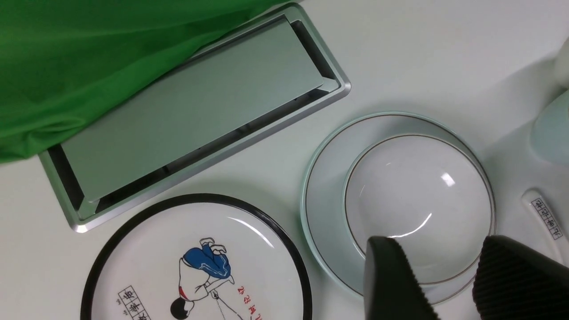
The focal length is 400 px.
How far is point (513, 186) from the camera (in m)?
0.394
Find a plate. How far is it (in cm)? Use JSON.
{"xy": [200, 261], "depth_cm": 35.2}
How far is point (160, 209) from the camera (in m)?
0.343
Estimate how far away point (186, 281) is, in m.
0.347
